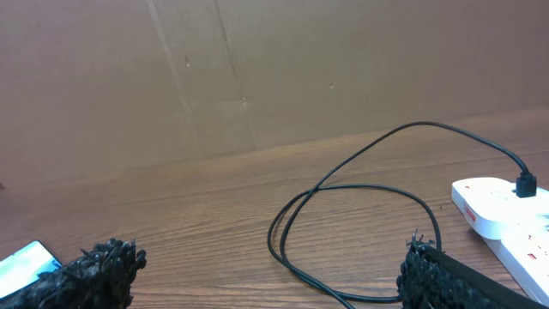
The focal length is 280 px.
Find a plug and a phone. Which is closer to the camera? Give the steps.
Plug: at (527, 181), depth ~ 25.4 cm
Phone: at (33, 261), depth ~ 44.9 cm
Depths: 25.4 < 44.9
Answer: plug
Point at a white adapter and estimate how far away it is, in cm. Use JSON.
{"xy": [508, 218], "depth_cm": 25.4}
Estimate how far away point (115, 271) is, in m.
0.083
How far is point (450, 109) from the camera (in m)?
0.563
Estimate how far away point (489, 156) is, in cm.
42.4
